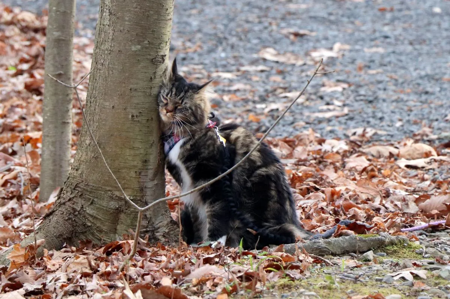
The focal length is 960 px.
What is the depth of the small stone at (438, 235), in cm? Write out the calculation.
Edge pixels: (427, 235), (449, 235)
Actual span: about 18.3 cm
Span in the image = 449 - 427 = 22 px
Depth = focal length * actual span / span in the image = 960 * 18.3 / 22 = 798.5 cm
